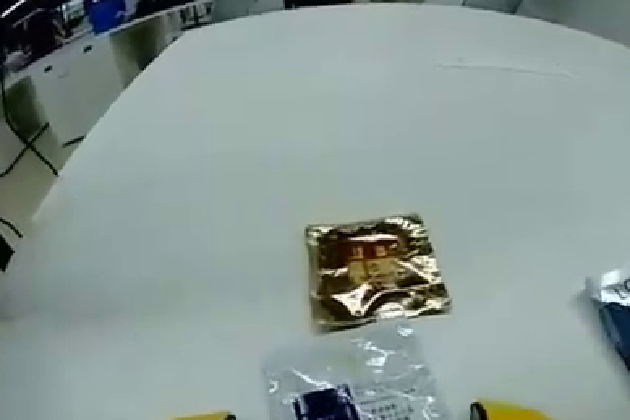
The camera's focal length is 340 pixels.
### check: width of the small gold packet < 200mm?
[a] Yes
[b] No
[a] Yes

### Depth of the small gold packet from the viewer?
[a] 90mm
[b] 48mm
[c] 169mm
[c] 169mm

